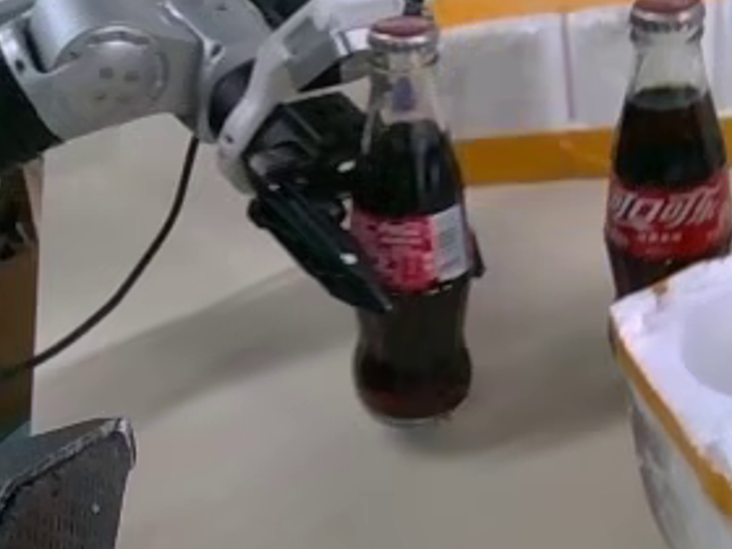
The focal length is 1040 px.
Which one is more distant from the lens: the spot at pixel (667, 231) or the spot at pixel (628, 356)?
spot at pixel (667, 231)
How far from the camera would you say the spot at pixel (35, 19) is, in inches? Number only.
19.0
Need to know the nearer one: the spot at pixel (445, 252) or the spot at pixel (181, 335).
spot at pixel (445, 252)
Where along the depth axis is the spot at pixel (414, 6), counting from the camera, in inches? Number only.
18.1
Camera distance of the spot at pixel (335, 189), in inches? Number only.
18.3
